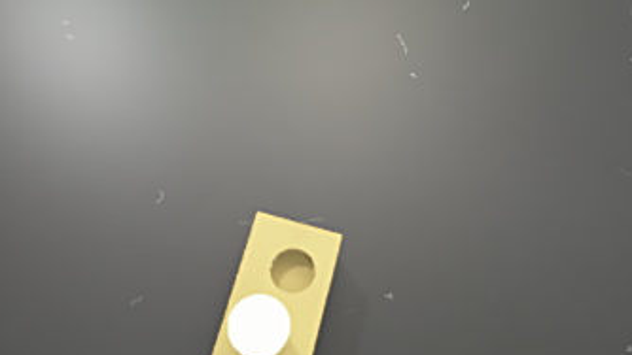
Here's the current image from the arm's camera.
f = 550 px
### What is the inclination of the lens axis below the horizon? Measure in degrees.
About 70 degrees.

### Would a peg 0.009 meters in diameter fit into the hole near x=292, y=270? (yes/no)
Yes.

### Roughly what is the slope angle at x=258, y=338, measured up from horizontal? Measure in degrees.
About 0 degrees.

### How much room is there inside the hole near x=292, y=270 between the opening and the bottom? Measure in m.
About 0.007 meters.

